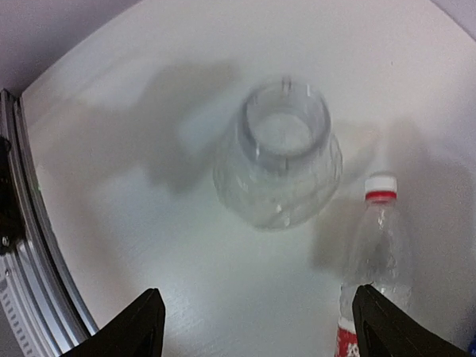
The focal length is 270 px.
Best lateral move for the gripper to line up with the white cap located at (378, 182): right.
Best lateral move for the gripper to line up with the bottle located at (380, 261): right.
The vertical direction in the picture that takes the white cap located at (378, 182) to the bottle is down.
